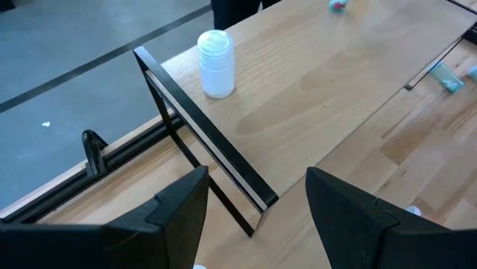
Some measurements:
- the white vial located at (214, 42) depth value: 0.212 meters.
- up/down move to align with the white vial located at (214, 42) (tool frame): 0.061 meters up.
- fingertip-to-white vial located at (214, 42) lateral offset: 0.033 meters to the left.
